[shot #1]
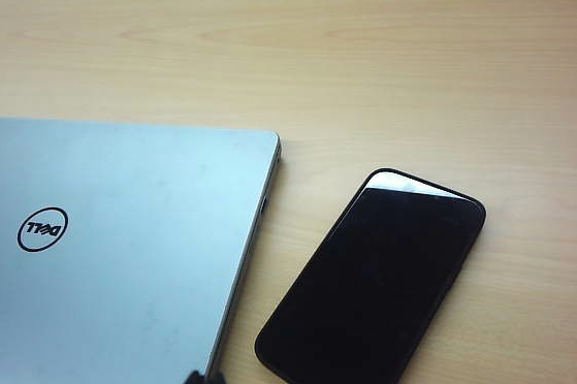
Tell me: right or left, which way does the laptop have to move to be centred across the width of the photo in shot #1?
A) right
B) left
A)
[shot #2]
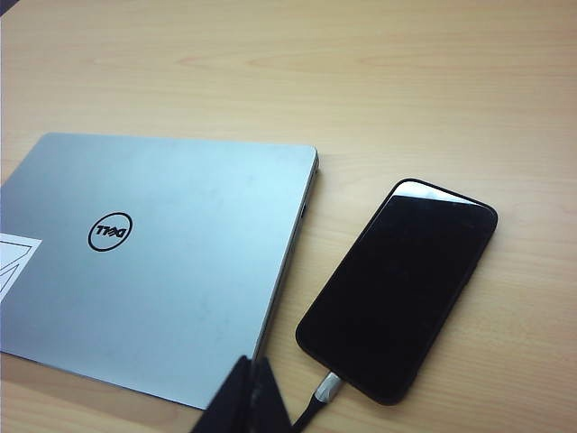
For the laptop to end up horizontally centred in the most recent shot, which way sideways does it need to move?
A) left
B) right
B)
